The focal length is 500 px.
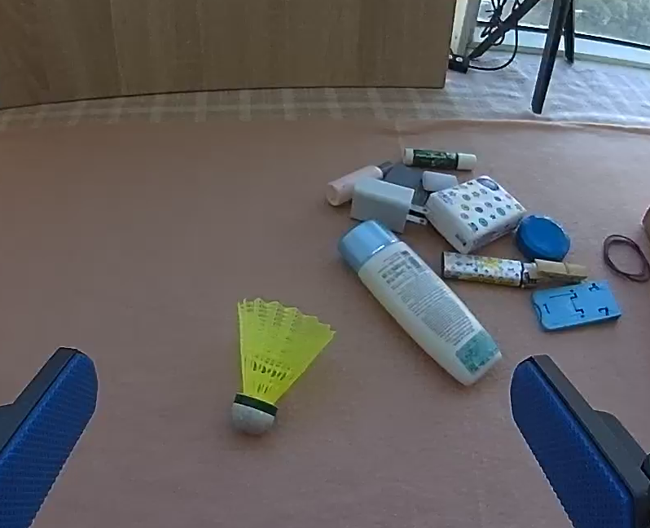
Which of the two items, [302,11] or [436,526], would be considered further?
[302,11]

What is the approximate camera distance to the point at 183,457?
28.7cm

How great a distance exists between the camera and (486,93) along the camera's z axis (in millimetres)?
564

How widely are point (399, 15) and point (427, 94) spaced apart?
99 mm

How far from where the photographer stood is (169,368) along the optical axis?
324 millimetres

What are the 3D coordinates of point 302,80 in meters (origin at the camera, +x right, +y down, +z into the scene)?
(-0.024, -0.205, 0.535)

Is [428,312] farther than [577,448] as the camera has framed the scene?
Yes

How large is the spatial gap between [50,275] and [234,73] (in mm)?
298

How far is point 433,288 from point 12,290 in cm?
32.5

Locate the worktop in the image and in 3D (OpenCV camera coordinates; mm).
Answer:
[156, 238], at (-137, -19, 393)

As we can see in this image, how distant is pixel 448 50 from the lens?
0.529 meters

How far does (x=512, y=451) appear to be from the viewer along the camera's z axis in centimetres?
30.0

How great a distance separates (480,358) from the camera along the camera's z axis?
32.3 centimetres

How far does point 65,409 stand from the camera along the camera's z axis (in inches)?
3.58

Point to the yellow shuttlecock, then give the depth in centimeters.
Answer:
[271, 368], 29.8 centimeters

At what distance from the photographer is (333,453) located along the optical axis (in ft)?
0.972

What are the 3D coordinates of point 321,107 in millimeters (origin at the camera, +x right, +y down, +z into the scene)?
(-3, -168, 522)

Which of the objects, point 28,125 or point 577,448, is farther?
point 28,125

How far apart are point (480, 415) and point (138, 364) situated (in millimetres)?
232
